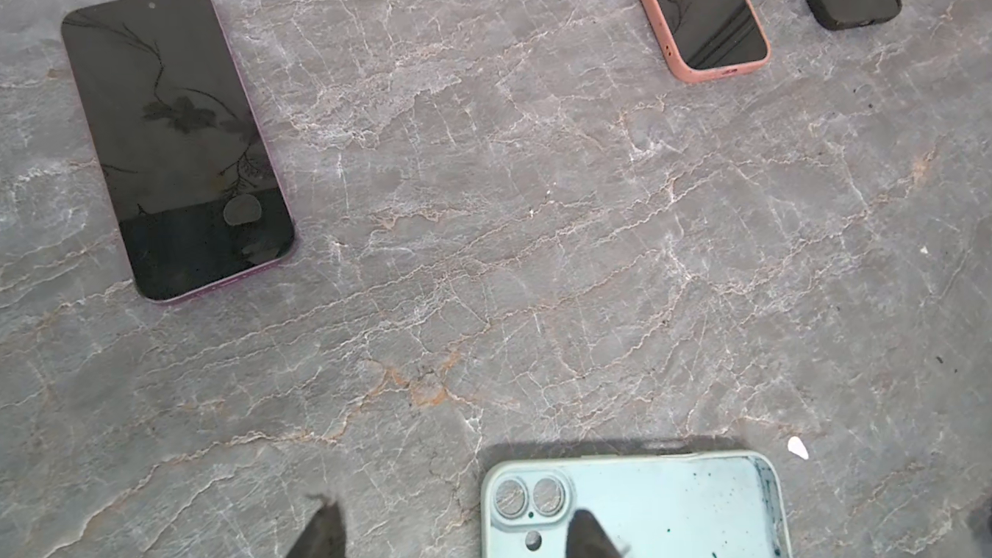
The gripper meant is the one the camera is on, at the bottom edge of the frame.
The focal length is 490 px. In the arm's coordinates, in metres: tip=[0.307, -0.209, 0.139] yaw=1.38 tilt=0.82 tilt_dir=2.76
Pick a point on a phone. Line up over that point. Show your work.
Phone: at (187, 171)
Where the gripper would land: (390, 476)
Error right in the picture ≈ -0.101 m
Error up in the picture ≈ 0.125 m
Picture right, in the arm's axes = (cos(yaw), sin(yaw)) = (cos(1.38), sin(1.38)) = (0.190, 0.982)
Picture up, in the arm's axes = (-sin(yaw), cos(yaw)) = (-0.982, 0.190)
Move = error right × picture right + error up × picture up = -0.101 × (0.190, 0.982) + 0.125 × (-0.982, 0.190) = (-0.142, -0.075) m
New position = tip + move = (0.307, -0.209) + (-0.142, -0.075) = (0.165, -0.284) m
Distance to move = √((-0.142)² + (-0.075)²) = 0.161 m
Lined up already (within 0.02 m)? 0.161 ≥ 0.02, so no
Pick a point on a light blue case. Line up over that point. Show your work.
Light blue case: at (687, 514)
Where the gripper would land: (390, 476)
Error right in the picture ≈ 0.142 m
Error up in the picture ≈ -0.018 m
Picture right, in the arm's axes = (cos(yaw), sin(yaw)) = (cos(1.38), sin(1.38)) = (0.190, 0.982)
Picture up, in the arm's axes = (-sin(yaw), cos(yaw)) = (-0.982, 0.190)
Move = error right × picture right + error up × picture up = 0.142 × (0.190, 0.982) + (-0.018) × (-0.982, 0.190) = (0.045, 0.136) m
New position = tip + move = (0.307, -0.209) + (0.045, 0.136) = (0.352, -0.073) m
Distance to move = √(0.045² + 0.136²) = 0.143 m
Lined up already (within 0.02 m)? 0.143 ≥ 0.02, so no
